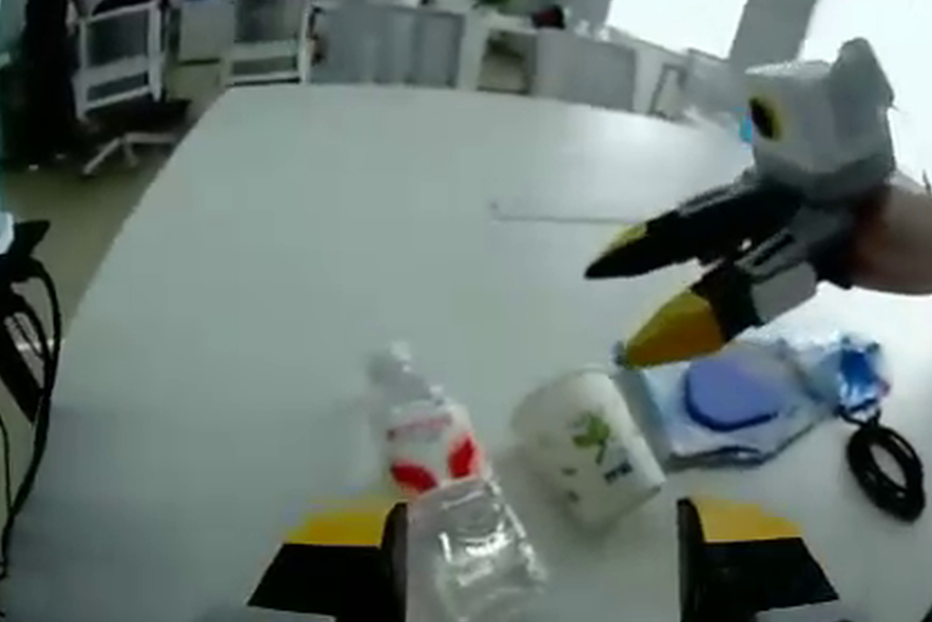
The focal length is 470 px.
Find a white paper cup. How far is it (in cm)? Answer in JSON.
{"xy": [576, 429], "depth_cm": 24.9}
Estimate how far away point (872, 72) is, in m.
0.16
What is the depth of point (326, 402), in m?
0.29
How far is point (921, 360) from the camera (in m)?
0.54
